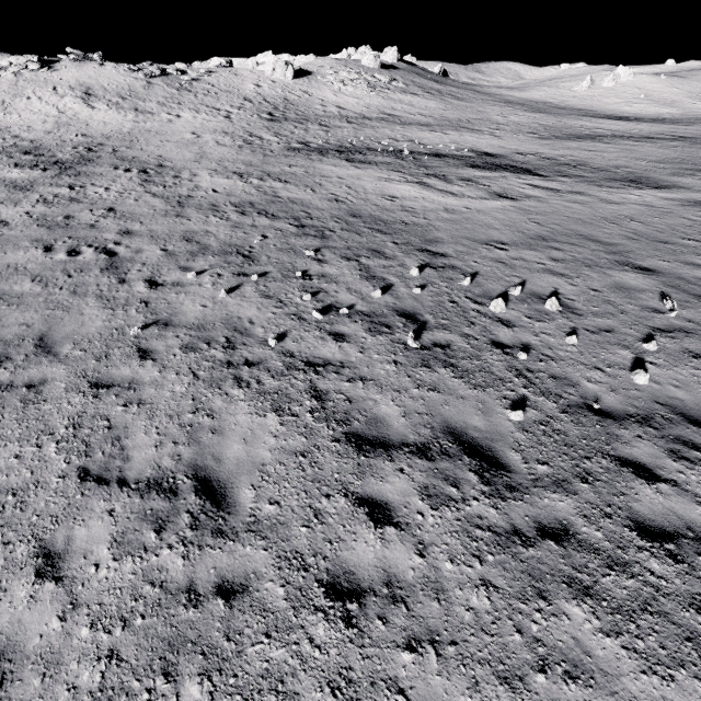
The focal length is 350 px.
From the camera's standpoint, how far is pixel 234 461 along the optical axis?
5445mm

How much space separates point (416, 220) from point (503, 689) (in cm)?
1403

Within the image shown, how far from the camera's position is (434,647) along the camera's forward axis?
368 cm

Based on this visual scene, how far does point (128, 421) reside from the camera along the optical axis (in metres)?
6.07

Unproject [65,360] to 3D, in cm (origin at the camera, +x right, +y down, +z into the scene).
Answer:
(-596, 22, 732)

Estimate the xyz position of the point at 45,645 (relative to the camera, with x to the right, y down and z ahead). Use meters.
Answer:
(-3.21, 3.11, 3.69)

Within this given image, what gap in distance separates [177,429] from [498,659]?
5.34 meters

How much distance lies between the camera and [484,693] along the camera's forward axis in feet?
11.2

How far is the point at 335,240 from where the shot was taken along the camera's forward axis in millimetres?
12570

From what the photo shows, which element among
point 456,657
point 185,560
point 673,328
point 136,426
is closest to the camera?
point 456,657

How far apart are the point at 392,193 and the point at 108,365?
49.0ft

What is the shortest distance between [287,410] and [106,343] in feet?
15.4

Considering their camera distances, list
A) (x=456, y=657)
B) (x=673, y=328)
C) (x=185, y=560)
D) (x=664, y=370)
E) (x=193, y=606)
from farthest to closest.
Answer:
1. (x=673, y=328)
2. (x=664, y=370)
3. (x=185, y=560)
4. (x=193, y=606)
5. (x=456, y=657)

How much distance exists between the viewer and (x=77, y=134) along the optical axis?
2762cm

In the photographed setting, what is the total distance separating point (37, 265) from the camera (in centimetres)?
1080

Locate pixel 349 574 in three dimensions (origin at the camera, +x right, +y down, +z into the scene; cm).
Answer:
(-1, 270, 422)

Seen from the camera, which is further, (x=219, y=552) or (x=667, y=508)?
(x=667, y=508)

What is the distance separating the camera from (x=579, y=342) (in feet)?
26.1

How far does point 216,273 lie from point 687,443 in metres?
11.3

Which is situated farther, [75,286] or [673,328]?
[75,286]

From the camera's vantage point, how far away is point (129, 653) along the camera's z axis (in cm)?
364

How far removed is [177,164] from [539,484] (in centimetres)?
2476

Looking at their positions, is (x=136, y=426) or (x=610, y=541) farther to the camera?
(x=136, y=426)
